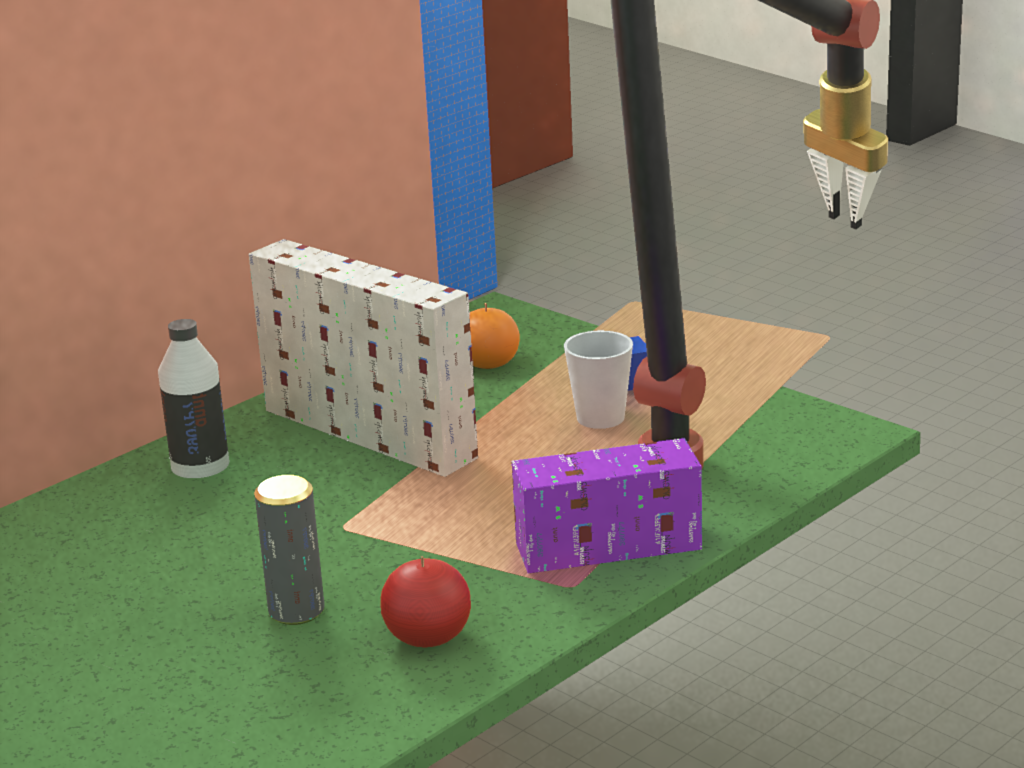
[request] Let me know the depth of pixel (643, 118). [m]
[reply] 1.88 m.
[request] For the cup at (599, 376) and the can at (289, 549), how much farther from the camera is the first? [m]
[reply] 0.34 m.
[request] Along the viewing direction, how far away is pixel (948, 527)? [m]
[reply] 3.32 m.
[request] Who is nearer to the camera, pixel (409, 687) or pixel (954, 636)?
[reply] Pixel (409, 687).
[request] Tell me how far into the scene the box at (607, 505) sits, measured from the camera. [m]
[reply] 1.90 m.
[request] Work out how far pixel (217, 710) is from the camera's viewpoint. [m]
[reply] 1.73 m.
[request] What distance is pixel (738, 55) from the camera at? [m]
[reply] 5.83 m.
[request] How far from the camera would you say pixel (452, 343) is? [m]
[reply] 2.05 m.
